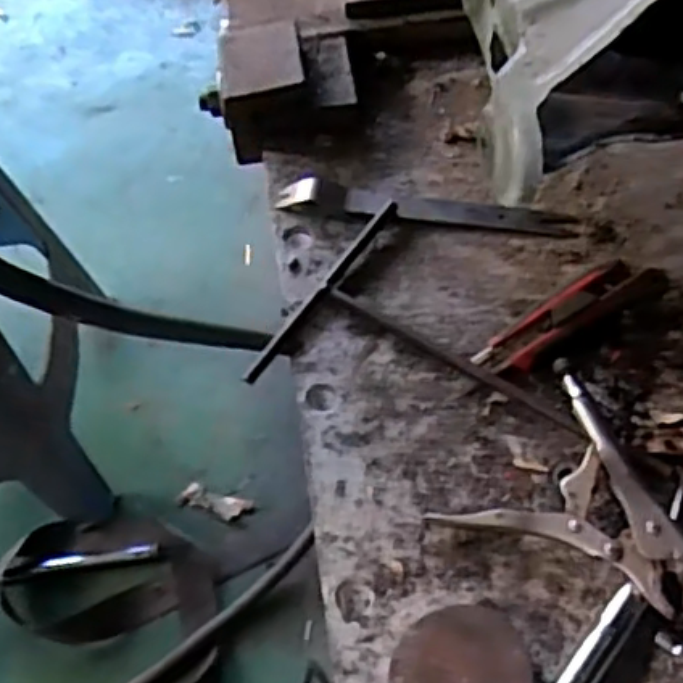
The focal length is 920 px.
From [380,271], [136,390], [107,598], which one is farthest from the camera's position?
[136,390]

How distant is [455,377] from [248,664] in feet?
1.88

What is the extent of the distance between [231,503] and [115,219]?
53.3cm

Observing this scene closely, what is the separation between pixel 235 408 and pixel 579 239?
0.68 meters

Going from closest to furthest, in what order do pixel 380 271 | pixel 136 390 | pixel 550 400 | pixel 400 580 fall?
pixel 400 580
pixel 550 400
pixel 380 271
pixel 136 390

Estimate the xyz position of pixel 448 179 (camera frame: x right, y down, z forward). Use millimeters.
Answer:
(89, -134, 770)

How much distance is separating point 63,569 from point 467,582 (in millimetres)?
736

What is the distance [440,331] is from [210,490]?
605 mm

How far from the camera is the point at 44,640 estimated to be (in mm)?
1125

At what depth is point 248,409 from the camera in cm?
128.4

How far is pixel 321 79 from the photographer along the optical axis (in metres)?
0.78

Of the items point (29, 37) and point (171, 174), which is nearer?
point (171, 174)

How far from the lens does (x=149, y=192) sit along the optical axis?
1.50 m

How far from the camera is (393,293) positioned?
0.70m

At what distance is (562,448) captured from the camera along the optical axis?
24.42 inches

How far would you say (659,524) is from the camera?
550mm

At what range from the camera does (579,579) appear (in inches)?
22.56

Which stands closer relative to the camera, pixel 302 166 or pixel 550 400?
pixel 550 400

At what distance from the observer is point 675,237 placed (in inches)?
28.25

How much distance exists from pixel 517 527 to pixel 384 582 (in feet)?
0.30

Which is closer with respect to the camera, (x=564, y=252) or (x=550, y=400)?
(x=550, y=400)

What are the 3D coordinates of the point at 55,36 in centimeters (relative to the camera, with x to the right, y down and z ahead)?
(-52.6, -56.1, 175.1)

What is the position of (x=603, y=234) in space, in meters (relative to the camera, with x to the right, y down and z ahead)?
(0.207, -0.085, 0.726)
